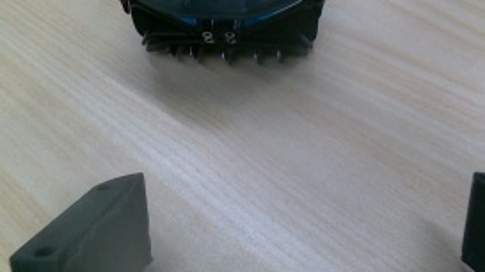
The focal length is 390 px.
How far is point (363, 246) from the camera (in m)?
0.107
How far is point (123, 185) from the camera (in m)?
0.083
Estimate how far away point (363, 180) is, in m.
0.118
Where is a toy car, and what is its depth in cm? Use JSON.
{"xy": [228, 4], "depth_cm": 11.8}
